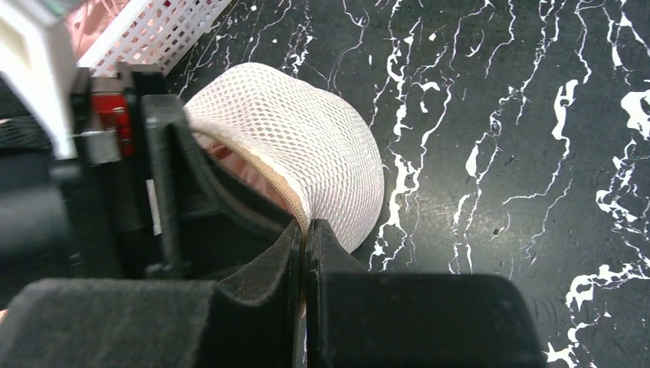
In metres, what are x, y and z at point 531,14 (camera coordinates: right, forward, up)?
(0.179, 0.286, 0.150)

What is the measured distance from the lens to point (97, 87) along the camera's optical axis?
102 millimetres

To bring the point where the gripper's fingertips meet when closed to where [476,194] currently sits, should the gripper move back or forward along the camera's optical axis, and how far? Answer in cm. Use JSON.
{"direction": "forward", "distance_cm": 12.6}

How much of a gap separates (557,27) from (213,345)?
0.356m

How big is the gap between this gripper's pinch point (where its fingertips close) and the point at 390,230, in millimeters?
154

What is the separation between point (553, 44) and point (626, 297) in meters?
0.207

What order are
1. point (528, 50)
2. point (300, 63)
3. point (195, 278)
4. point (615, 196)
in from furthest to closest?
1. point (300, 63)
2. point (528, 50)
3. point (615, 196)
4. point (195, 278)

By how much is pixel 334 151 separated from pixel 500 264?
0.182 metres

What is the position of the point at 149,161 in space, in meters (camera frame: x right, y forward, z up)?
(-0.060, 0.112, 0.009)

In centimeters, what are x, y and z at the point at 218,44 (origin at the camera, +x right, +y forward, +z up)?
(-11.4, 35.4, 15.3)

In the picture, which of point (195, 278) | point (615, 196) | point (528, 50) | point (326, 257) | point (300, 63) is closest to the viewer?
point (326, 257)

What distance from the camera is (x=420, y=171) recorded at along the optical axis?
0.946 ft

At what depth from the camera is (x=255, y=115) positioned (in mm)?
144

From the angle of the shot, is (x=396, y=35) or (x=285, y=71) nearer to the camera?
(x=396, y=35)

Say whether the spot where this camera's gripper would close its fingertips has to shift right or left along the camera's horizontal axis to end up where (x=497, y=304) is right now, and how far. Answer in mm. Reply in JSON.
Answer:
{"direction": "right", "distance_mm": 25}

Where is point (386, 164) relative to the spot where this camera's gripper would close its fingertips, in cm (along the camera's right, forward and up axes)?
(6.3, 14.7, 3.8)

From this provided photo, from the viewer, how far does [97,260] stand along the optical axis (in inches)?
3.97

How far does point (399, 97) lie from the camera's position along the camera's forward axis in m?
0.302

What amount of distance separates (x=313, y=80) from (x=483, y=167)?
6.90 inches

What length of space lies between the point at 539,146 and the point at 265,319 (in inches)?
11.40

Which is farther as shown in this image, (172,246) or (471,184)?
(471,184)

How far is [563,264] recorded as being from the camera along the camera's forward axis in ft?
0.834

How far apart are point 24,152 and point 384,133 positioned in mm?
249

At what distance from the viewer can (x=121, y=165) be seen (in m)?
0.106

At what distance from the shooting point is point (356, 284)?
0.036m

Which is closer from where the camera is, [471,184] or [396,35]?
[471,184]

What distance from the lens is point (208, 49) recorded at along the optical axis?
35.7cm
